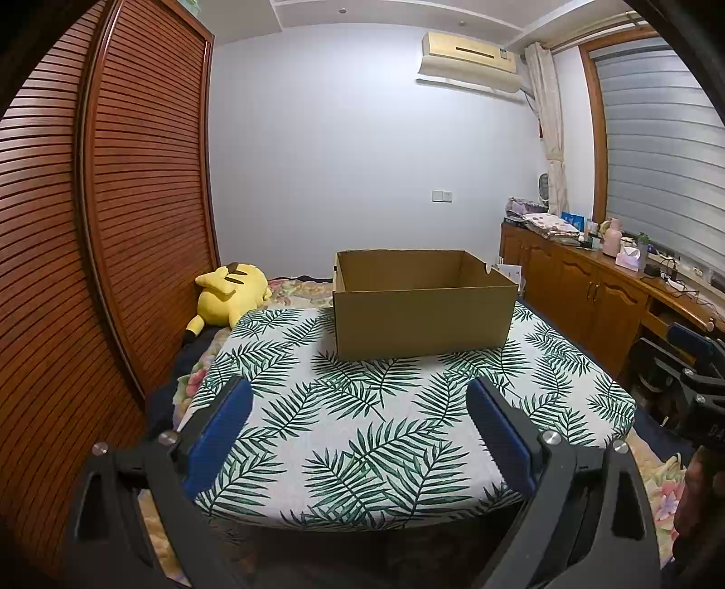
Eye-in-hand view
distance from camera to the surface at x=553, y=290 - 1.571 meters
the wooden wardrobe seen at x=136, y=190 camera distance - 0.579 meters
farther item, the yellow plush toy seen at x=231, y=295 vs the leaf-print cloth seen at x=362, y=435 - the yellow plush toy
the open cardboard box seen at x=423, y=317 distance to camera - 0.417 meters
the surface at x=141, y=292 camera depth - 0.641 meters
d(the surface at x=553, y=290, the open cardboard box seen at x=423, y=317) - 1.680 meters
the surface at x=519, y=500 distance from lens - 0.210 meters
